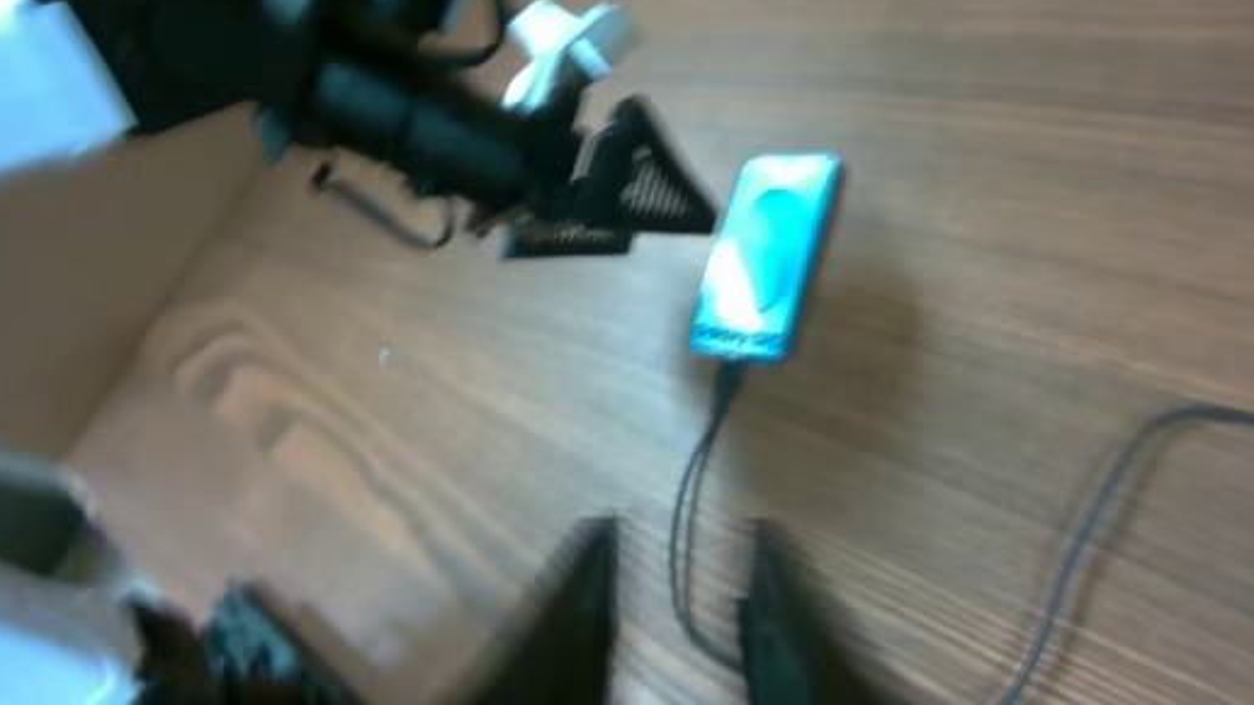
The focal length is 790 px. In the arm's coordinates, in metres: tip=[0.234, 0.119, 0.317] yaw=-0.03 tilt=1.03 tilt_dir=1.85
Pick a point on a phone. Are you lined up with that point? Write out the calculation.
Phone: pixel (769, 244)
Where the gripper would land if it went straight down: (1010, 678)
Gap right in the picture: about -0.102 m
Gap up in the picture: about 0.251 m
Picture right, in the arm's axes = (cos(yaw), sin(yaw)) = (cos(-0.03), sin(-0.03)) = (1.000, -0.030)
Picture up, in the arm's axes = (-sin(yaw), cos(yaw)) = (0.030, 1.000)
Move = gap right * picture right + gap up * picture up = -0.102 * (1.000, -0.030) + 0.251 * (0.030, 1.000) = (-0.094, 0.254) m
Goal = tip + move = (0.234, 0.119) + (-0.094, 0.254) = (0.140, 0.373) m
Length of the move = sqrt((-0.094)^2 + 0.254^2) = 0.271 m
Lined up (within 0.02 m)? 0.271 >= 0.02, so no
